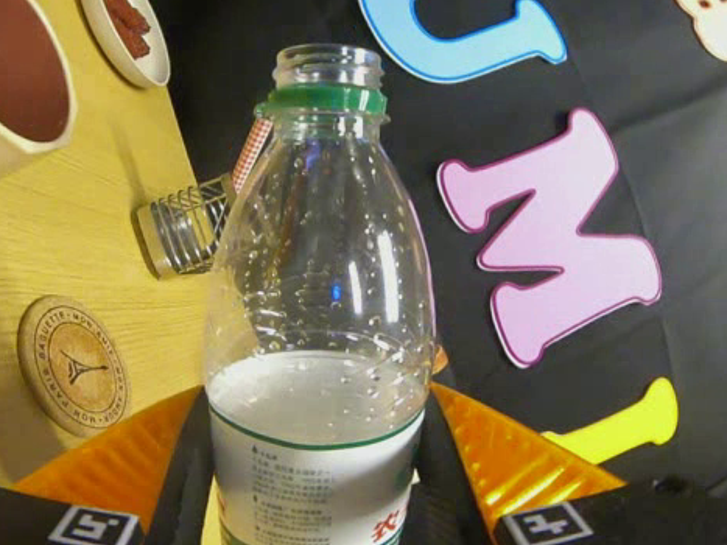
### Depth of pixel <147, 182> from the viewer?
47.6 cm.

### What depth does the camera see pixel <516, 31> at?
70.6 cm.

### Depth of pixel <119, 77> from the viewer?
49.4 cm.

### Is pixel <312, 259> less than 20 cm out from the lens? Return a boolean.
True

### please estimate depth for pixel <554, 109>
71.3 cm.

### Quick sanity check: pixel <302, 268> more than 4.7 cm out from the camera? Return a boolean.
True

